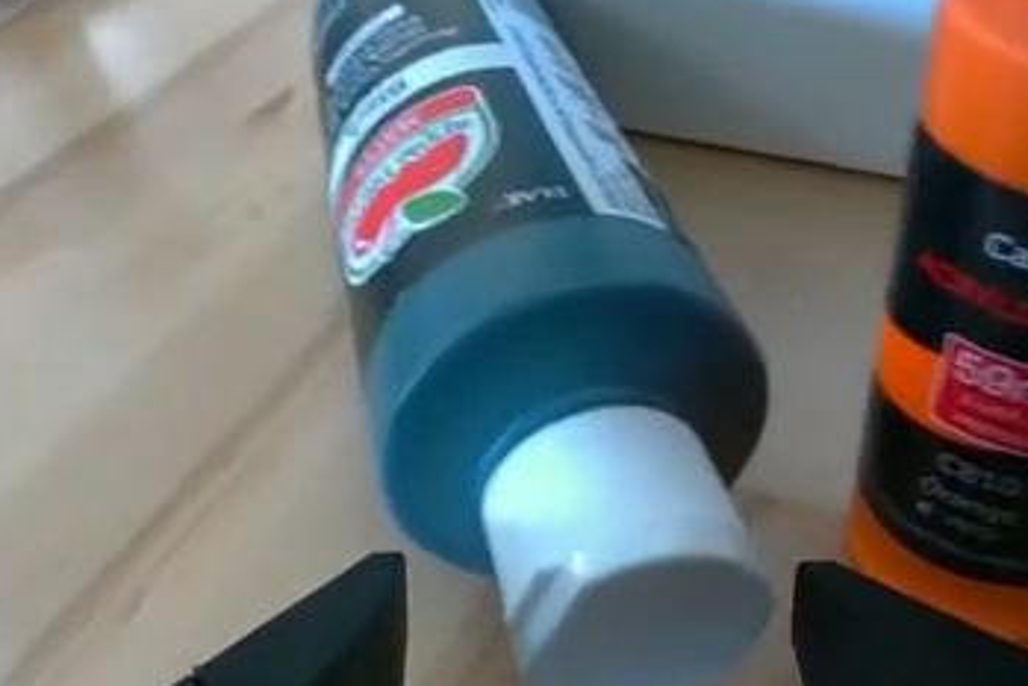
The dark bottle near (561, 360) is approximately 4.2 cm in width.
